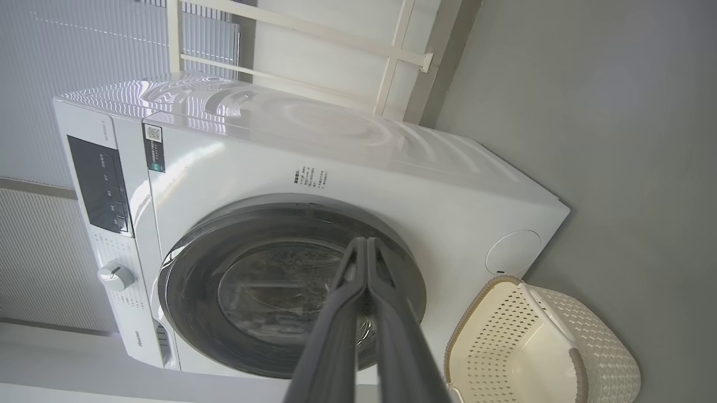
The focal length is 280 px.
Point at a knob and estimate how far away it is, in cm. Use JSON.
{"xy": [115, 276], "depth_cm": 44.4}
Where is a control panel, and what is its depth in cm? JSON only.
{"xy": [103, 190], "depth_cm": 38.2}
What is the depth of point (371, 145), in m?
0.472
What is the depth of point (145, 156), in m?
0.358
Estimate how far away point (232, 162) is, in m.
0.368
